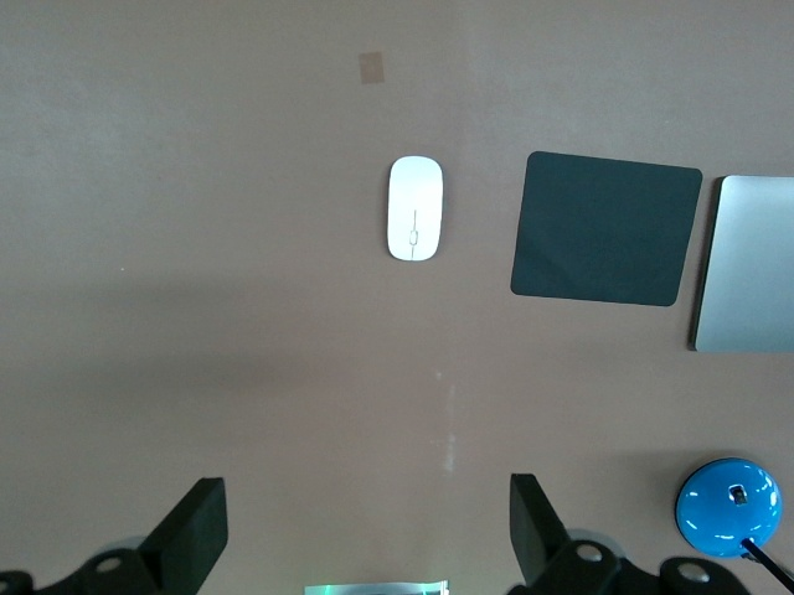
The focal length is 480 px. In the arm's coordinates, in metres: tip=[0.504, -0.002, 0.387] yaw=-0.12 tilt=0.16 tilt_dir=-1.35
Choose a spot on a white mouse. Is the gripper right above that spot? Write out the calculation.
White mouse: at (414, 180)
Spot straight below the gripper: (372, 275)
Offset right in the picture ≈ 0.049 m
Offset up in the picture ≈ 0.105 m
Picture right, in the arm's axes = (cos(yaw), sin(yaw)) = (cos(-0.12), sin(-0.12)) = (0.993, -0.120)
Picture up, in the arm's axes = (-sin(yaw), cos(yaw)) = (0.120, 0.993)
Move = offset right * picture right + offset up * picture up = 0.049 * (0.993, -0.120) + 0.105 * (0.120, 0.993) = (0.061, 0.098) m
Target = tip + move = (0.504, -0.002) + (0.061, 0.098) = (0.565, 0.096) m
Distance to move = sqrt(0.061^2 + 0.098^2) = 0.115 m
Lined up (within 0.02 m)? 0.115 >= 0.02, so no
